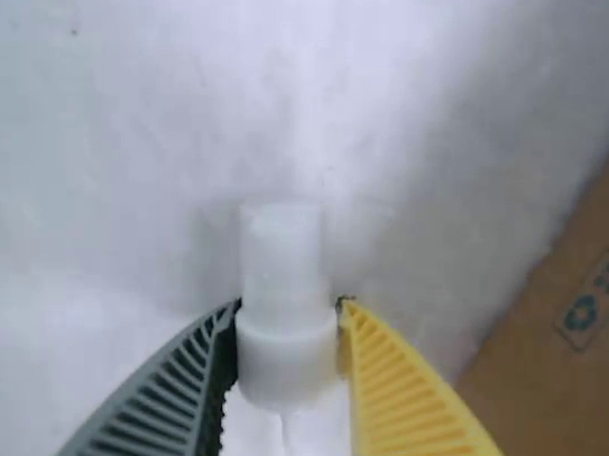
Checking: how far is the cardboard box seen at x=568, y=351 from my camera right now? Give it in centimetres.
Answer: It's roughly 11.6 centimetres from the lens.
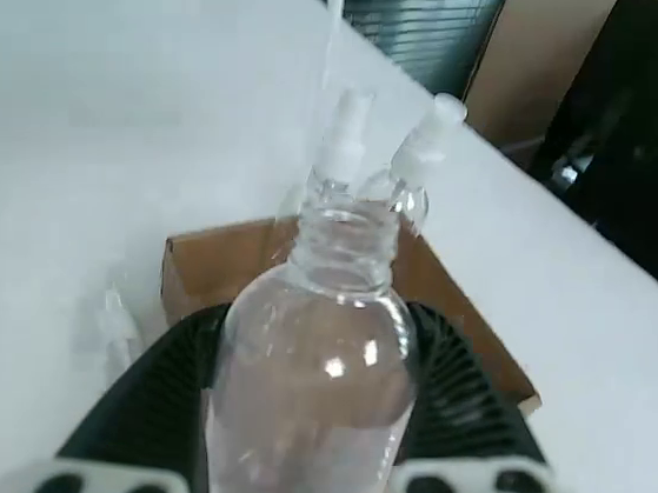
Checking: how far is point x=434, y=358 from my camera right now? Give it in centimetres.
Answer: It's roughly 10.6 centimetres from the lens.
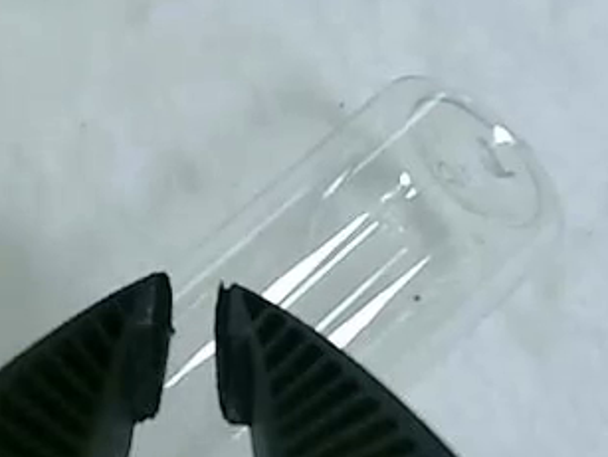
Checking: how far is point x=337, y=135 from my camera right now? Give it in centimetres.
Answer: It's roughly 18.7 centimetres from the lens.
